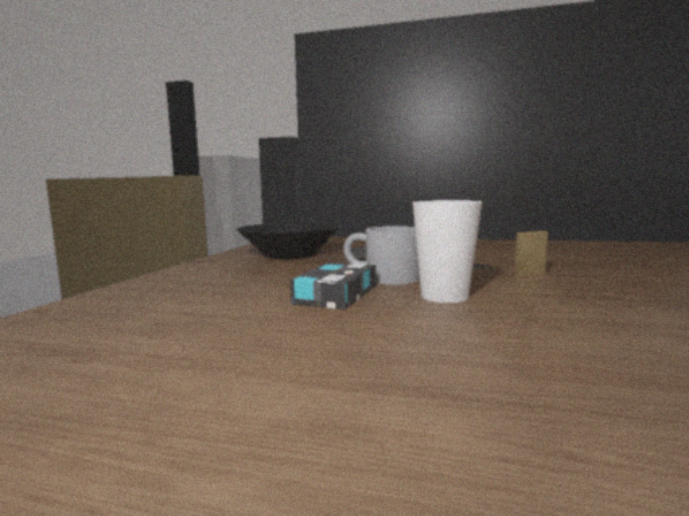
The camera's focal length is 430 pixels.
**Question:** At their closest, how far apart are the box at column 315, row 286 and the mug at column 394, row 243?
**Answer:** roughly 0.7 inches

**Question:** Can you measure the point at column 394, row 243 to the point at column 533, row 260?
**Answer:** roughly 7.8 inches

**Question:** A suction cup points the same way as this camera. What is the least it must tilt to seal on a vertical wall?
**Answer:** roughly 10°

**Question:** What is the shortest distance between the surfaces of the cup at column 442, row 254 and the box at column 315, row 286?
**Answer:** roughly 2.3 inches

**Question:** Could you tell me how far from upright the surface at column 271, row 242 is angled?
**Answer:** roughly 44°

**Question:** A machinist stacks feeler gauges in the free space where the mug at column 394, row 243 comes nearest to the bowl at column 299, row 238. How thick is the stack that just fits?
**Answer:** roughly 4.4 inches

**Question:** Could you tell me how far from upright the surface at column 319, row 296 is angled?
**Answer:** roughly 0°

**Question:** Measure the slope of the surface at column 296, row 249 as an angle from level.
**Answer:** roughly 46°

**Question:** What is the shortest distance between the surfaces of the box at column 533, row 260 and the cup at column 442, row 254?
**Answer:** roughly 4.5 inches

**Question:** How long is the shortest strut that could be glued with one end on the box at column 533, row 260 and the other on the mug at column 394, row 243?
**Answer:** roughly 5.0 inches

